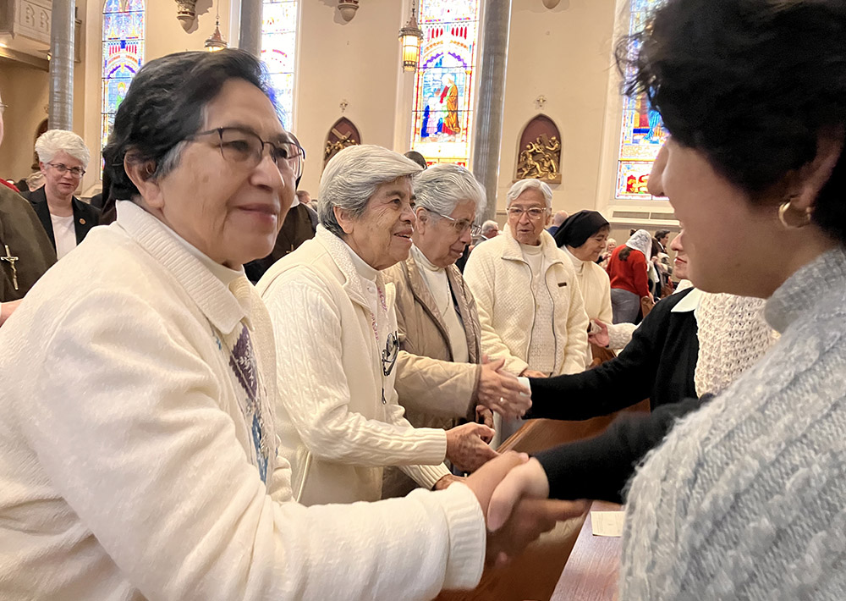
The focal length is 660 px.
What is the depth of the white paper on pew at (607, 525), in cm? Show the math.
Opposite edges: (590, 522), (623, 522)
Physical size ~ 9.3 cm
Apparent size = 623 - 590 = 33 px
Depth = focal length * physical size / apparent size = 660 * 9.3 / 33 = 186.0 cm
